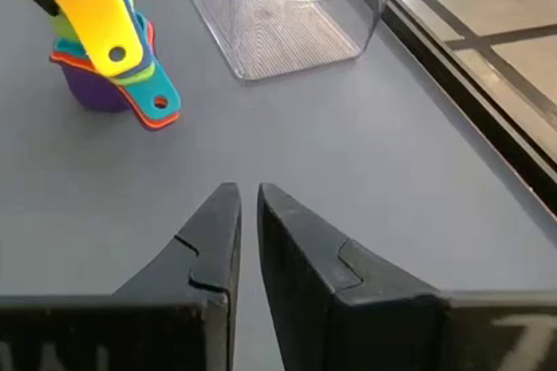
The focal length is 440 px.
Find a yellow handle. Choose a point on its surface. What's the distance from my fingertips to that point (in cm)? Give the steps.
Where the fingertips would meet: pixel (260, 211), depth ≈ 10.9 cm
Yellow handle: pixel (90, 3), depth ≈ 27.8 cm
Ahead = object depth − fingertip depth = 27.8 − 10.9 = 16.9 cm
Right of the fingertips ≈ -9.2 cm
Down from the fingertips ≈ -10.3 cm
Total distance = √(ahead² + right² + down²) = √(16.9² + (-9.2)² + (-10.3)²) = 21.8 cm
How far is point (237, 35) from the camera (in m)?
0.397
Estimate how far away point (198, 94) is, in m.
0.422
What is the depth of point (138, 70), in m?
0.321
